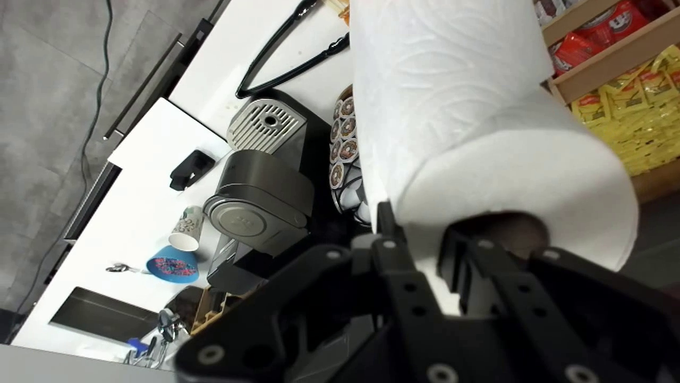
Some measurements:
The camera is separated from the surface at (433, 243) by 6.0 in.
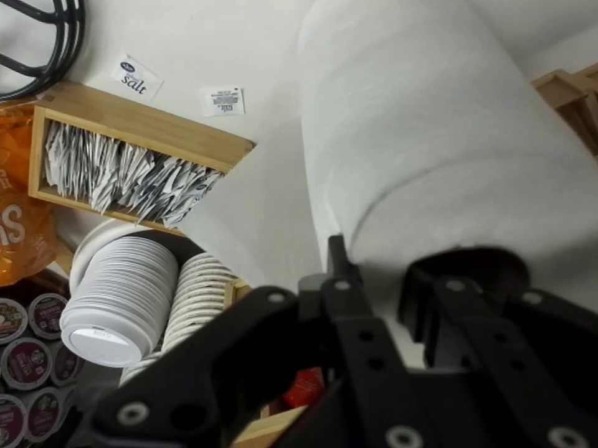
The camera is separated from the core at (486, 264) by 5.8 in.
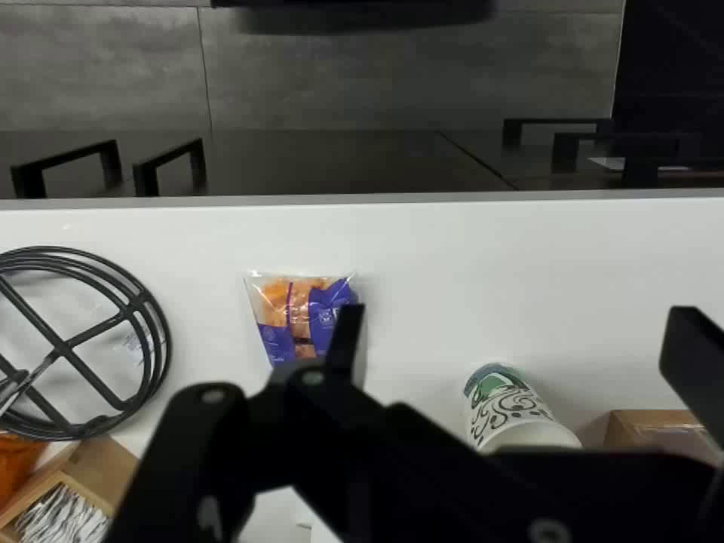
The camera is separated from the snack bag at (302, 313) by 17.7 in.
